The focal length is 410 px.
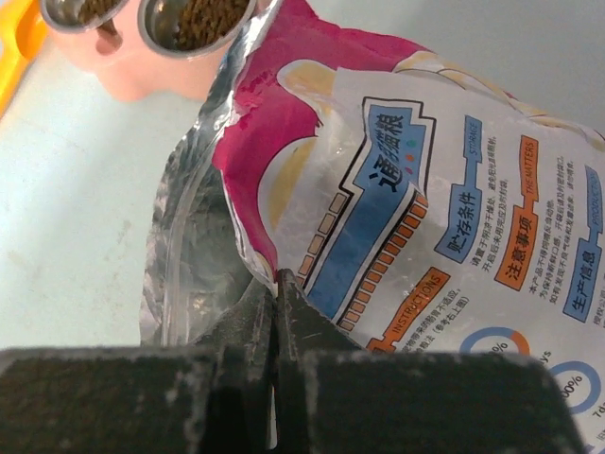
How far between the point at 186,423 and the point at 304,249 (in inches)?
4.40

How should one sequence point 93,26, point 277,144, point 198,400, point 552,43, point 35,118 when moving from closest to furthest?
point 198,400, point 277,144, point 552,43, point 93,26, point 35,118

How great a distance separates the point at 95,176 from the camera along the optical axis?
444 mm

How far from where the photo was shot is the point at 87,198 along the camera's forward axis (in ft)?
1.438

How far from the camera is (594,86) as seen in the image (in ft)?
1.205

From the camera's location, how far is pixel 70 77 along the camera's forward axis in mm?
488

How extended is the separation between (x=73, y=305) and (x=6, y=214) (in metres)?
0.155

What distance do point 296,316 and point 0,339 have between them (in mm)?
464

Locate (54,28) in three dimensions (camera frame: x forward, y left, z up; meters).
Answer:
(0.439, 0.281, 0.224)

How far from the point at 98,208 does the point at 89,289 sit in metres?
0.089

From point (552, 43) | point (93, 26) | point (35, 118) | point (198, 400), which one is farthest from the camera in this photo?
point (35, 118)

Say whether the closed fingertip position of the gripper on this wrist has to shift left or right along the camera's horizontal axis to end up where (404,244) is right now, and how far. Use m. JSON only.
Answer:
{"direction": "right", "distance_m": 0.045}

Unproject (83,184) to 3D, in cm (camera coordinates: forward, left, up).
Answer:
(44.4, 24.8, 4.8)

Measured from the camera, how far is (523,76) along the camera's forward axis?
0.381 metres

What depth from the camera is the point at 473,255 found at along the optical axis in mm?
145

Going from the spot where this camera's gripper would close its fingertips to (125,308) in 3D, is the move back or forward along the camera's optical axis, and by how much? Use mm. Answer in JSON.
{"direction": "forward", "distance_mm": 248}

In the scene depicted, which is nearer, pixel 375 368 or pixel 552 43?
pixel 375 368

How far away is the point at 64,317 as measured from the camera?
0.407m

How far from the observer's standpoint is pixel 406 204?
14.1 cm

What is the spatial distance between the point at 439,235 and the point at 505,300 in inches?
1.34

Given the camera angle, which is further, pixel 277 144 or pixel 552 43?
pixel 552 43

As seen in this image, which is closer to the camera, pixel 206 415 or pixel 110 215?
pixel 206 415

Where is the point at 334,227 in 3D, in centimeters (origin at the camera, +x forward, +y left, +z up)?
(14.2, -1.1, 0.0)

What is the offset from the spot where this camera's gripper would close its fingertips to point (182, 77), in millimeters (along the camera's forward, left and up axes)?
(266, 114, 174)

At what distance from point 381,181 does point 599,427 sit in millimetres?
120

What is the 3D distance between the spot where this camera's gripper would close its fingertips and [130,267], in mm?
307

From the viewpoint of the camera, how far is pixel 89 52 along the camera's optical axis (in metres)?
0.426
